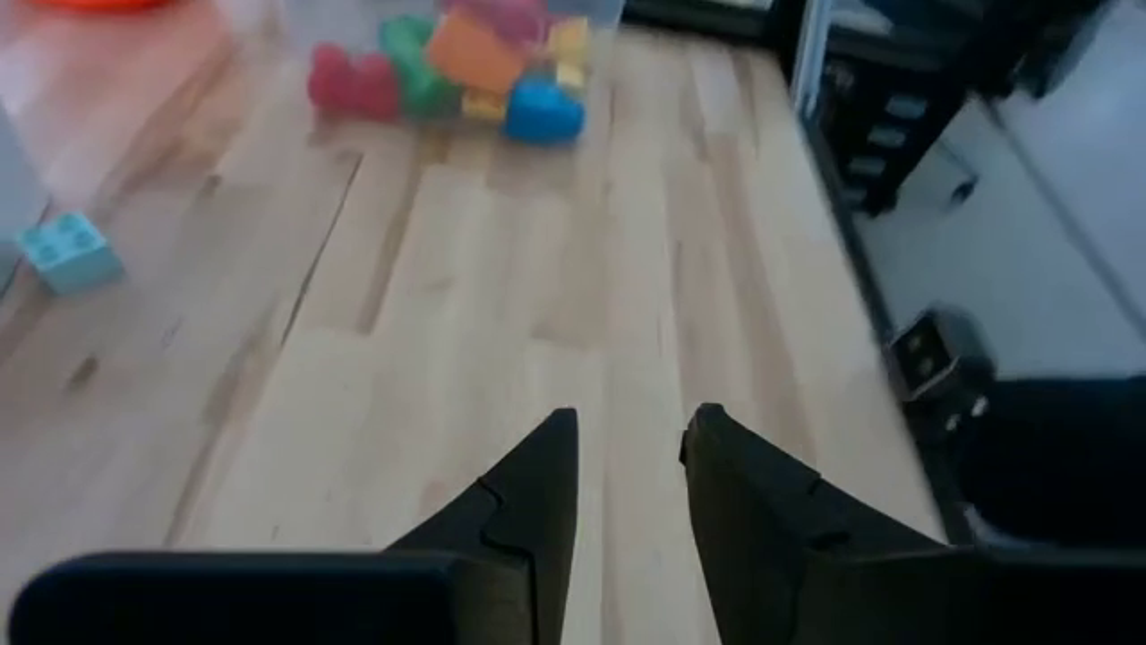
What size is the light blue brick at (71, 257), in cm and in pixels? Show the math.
Physical size ≈ 3.8 cm
Edge pixels: (53, 221), (86, 287)
Size in pixels = √((86 - 53)² + (287 - 221)²) = 74 px
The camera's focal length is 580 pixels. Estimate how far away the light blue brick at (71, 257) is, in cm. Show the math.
Distance = focal length · physical size / size in pixels = 580 · 3.8 / 74 = 29.8 cm
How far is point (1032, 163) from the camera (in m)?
2.456
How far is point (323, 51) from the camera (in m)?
0.408
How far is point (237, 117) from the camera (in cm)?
41.5
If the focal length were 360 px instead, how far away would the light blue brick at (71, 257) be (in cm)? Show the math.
Distance = focal length · physical size / size in pixels = 360 · 3.8 / 74 = 18.5 cm
